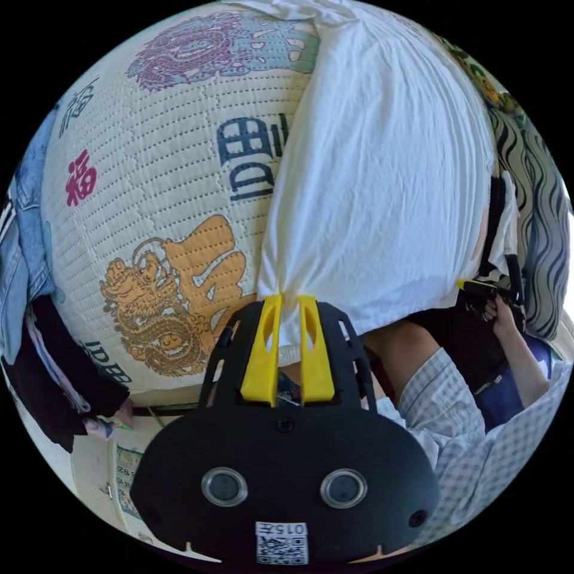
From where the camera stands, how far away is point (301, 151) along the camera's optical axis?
91mm

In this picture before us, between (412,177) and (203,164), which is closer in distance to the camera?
(203,164)

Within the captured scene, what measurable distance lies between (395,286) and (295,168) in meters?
0.189

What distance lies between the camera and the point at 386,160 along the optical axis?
11.1 centimetres

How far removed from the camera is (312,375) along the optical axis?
2.66 inches

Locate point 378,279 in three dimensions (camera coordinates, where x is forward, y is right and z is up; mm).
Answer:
(181, 104, 17)

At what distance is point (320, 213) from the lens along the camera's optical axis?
12.5 centimetres

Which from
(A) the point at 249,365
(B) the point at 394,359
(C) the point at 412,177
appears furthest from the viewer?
(B) the point at 394,359

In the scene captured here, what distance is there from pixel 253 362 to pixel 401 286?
22.0 centimetres

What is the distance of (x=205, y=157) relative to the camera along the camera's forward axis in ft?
0.268

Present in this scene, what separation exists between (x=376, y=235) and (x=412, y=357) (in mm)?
346

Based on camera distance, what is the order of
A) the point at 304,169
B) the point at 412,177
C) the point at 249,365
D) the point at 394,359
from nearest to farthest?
the point at 249,365 → the point at 304,169 → the point at 412,177 → the point at 394,359

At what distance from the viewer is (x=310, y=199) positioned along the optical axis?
0.114 meters

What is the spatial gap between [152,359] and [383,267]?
0.283 m

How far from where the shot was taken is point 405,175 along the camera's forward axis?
12.3 cm

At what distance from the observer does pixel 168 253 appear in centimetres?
10.7

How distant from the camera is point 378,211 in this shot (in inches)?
5.59

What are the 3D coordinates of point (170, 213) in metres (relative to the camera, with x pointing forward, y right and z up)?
(0.094, -0.085, 0.057)

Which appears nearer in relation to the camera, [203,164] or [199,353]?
[203,164]

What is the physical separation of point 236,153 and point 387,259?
0.179 m

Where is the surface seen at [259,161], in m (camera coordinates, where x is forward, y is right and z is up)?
(0.093, -0.021, 0.091)

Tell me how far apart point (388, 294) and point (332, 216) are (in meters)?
0.136
